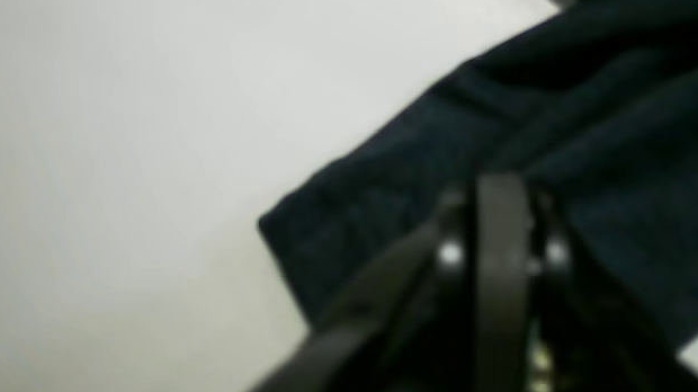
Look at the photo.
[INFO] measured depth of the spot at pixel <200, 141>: 6.3 inches
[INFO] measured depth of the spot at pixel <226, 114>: 6.2 inches
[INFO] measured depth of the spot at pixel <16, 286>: 7.0 inches
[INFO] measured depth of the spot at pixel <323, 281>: 5.4 inches
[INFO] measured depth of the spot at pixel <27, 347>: 7.0 inches
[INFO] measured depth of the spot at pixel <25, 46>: 7.0 inches
